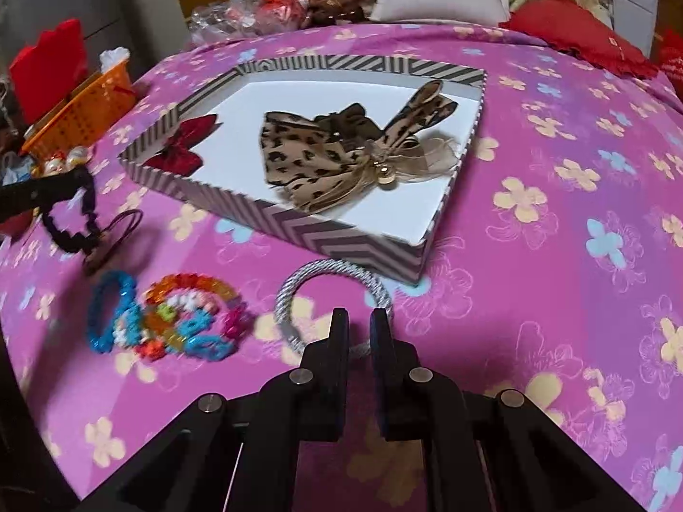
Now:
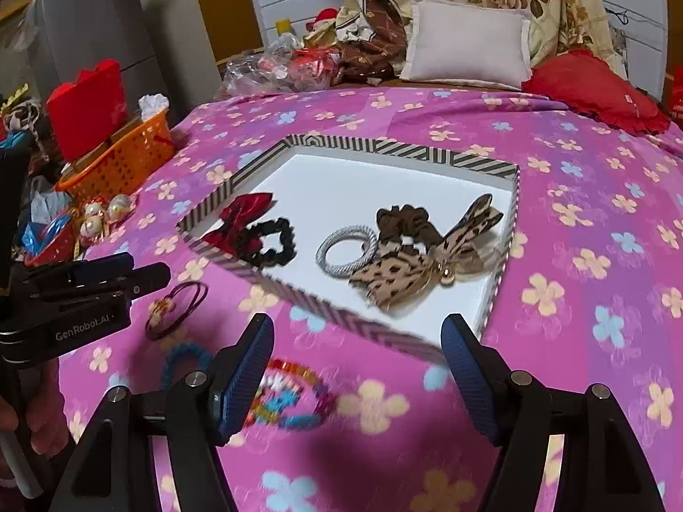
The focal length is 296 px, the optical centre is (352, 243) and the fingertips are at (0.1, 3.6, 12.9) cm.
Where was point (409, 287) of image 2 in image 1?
[336, 186]
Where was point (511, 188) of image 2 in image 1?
[477, 96]
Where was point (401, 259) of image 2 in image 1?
[329, 156]
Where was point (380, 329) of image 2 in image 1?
[302, 221]
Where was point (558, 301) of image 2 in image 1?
[539, 208]
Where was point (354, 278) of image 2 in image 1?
[272, 180]
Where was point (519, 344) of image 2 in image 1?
[493, 252]
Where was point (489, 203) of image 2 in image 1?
[439, 91]
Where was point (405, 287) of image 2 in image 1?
[331, 187]
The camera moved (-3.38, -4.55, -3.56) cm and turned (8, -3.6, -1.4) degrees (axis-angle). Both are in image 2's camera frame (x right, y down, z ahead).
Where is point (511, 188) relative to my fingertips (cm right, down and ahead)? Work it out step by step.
Same point in image 1: (477, 96)
Lens distortion: too large to triangulate
Depth ~ 29.9 cm
Right of the camera ~ 18.1 cm
Down from the camera ~ -6.2 cm
From the fingertips = (right, down, depth) - fingertips = (18.1, -6.2, 29.9) - (0.1, 3.6, 12.9) = (18.0, -9.8, 17.0) cm
If I closed now, would that point be between the fingertips? no
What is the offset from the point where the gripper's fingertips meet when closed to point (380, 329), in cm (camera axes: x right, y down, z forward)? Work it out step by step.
Same point in image 1: (302, 221)
Lens distortion: small
Corrected for the turn = (302, 221) rotated by (-8, 3.6, 1.4) degrees = (321, 261)
Disparity in y = 261 - 329 = -68 px
Pixels from centre = 261 - 243 = 18 px
Depth = (focal length * move down - pixels from centre * move ahead) / disparity = (296 * (-4.55) - 18 * (-3.56)) / (-68) = (-1346.8 - (-64.08)) / (-68) = -1282.72 / (-68) = 18.9 cm
Right of the camera ~ 1.8 cm
Down from the camera ~ 5.7 cm
From the fingertips = (right, down, depth) - fingertips = (1.8, 5.7, 18.9) - (0.1, 3.6, 12.9) = (1.7, 2.1, 6.0) cm
If I closed now, would that point be between the fingertips? no
